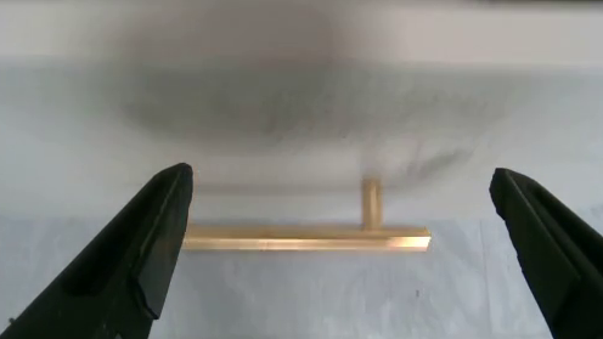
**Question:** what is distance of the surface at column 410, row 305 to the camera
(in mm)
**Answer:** 602mm.

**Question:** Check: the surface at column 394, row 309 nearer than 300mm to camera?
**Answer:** No.

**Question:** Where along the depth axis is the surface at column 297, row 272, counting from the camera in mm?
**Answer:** 605mm.

